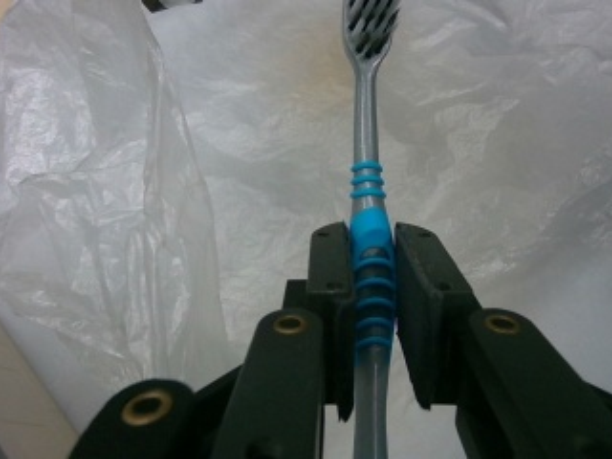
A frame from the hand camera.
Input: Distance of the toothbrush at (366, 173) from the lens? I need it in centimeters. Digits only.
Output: 11.2
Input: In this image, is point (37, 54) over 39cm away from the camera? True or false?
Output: false
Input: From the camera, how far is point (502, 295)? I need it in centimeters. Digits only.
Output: 21.7
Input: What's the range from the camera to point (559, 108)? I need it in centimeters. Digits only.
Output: 22.9
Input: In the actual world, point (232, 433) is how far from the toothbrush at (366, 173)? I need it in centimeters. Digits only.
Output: 7.8
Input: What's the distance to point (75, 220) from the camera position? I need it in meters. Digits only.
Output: 0.141
